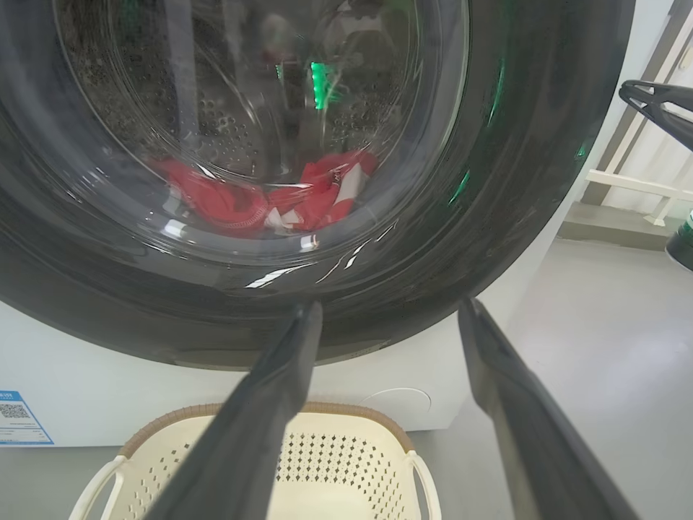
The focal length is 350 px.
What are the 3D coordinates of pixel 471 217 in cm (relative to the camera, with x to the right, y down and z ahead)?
(10.2, -3.5, 27.7)

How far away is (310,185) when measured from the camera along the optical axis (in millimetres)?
365

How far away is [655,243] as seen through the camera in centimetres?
131.0

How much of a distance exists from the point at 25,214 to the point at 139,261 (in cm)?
7.8

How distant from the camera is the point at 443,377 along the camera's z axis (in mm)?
450

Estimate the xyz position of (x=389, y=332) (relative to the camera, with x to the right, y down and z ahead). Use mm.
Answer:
(41, 68, 321)

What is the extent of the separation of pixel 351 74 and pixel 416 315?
220 millimetres

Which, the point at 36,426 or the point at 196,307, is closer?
the point at 196,307

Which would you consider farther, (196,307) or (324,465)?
(324,465)

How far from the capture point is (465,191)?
27.3 centimetres

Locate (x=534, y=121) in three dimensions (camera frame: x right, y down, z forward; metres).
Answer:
(0.132, -0.097, 0.233)

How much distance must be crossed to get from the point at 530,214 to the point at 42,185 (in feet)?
1.197

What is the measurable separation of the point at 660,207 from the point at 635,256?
287mm

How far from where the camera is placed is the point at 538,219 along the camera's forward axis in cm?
26.3

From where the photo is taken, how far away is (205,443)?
0.064 metres

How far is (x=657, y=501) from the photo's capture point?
0.477 metres

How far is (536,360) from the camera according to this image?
734mm

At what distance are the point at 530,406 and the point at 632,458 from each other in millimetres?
757

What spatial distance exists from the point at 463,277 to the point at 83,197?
1.027 feet

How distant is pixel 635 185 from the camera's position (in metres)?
1.303
